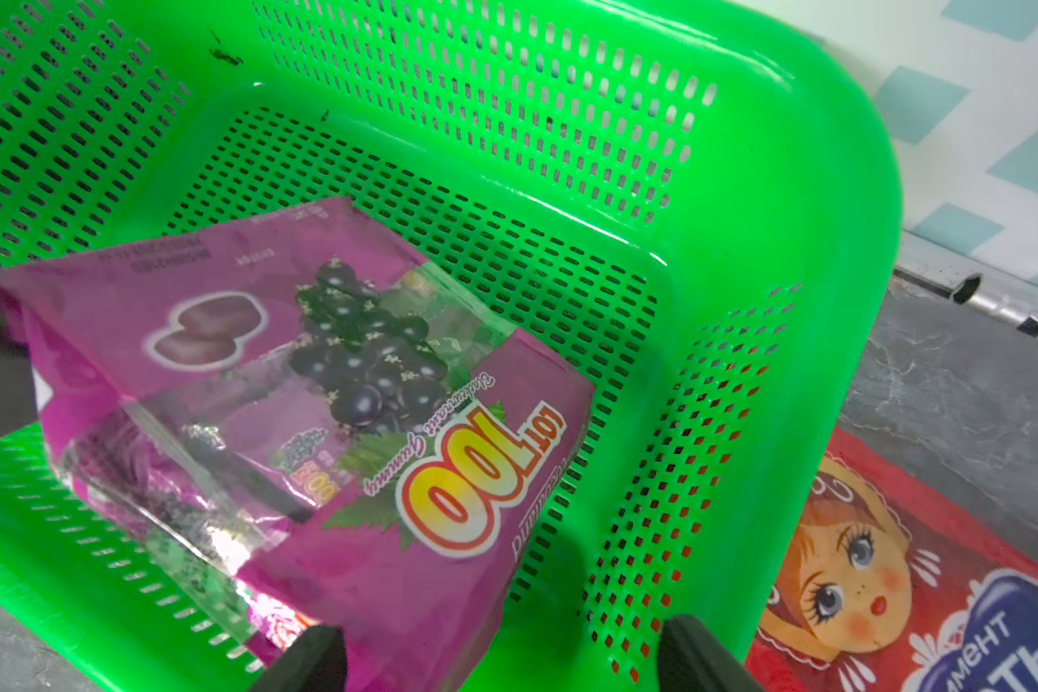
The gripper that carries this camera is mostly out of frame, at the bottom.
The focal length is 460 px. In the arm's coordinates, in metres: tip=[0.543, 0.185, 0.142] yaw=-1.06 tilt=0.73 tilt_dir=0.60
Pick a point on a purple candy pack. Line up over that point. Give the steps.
Purple candy pack: pixel (294, 408)
Going straight down, the gripper lands at: (523, 587)
Gap right in the picture ≈ -0.068 m
Gap up in the picture ≈ 0.058 m
Picture right, in the arm's axes = (cos(yaw), sin(yaw)) = (cos(-1.06), sin(-1.06)) = (0.489, -0.872)
Picture up, in the arm's axes = (-sin(yaw), cos(yaw)) = (0.872, 0.489)
Move = gap right × picture right + gap up × picture up = -0.068 × (0.489, -0.872) + 0.058 × (0.872, 0.489) = (0.017, 0.088) m
Target = tip + move = (0.543, 0.185) + (0.017, 0.088) = (0.560, 0.273) m
Length of the move = √(0.017² + 0.088²) = 0.090 m
Lined up before moving (within 0.02 m)? 0.090 ≥ 0.02, so no
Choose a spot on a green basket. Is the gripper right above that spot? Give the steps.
Green basket: pixel (640, 169)
Going straight down, the gripper lands at: (523, 587)
Gap right in the picture ≈ 0.055 m
Gap up in the picture ≈ 0.174 m
Picture right, in the arm's axes = (cos(yaw), sin(yaw)) = (cos(-1.06), sin(-1.06)) = (0.489, -0.872)
Picture up, in the arm's axes = (-sin(yaw), cos(yaw)) = (0.872, 0.489)
Move = gap right × picture right + gap up × picture up = 0.055 × (0.489, -0.872) + 0.174 × (0.872, 0.489) = (0.179, 0.037) m
Target = tip + move = (0.543, 0.185) + (0.179, 0.037) = (0.722, 0.222) m
Length of the move = √(0.179² + 0.037²) = 0.183 m
Lined up (within 0.02 m)? 0.183 ≥ 0.02, so no
